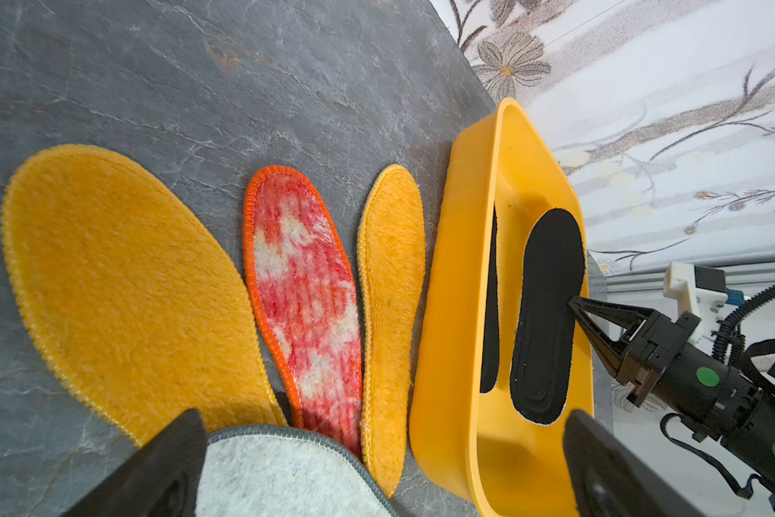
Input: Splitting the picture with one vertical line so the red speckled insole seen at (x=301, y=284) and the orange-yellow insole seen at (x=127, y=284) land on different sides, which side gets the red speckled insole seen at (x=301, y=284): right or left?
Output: Right.
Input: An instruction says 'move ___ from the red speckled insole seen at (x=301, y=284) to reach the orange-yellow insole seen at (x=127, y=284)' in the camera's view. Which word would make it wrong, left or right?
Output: Right.
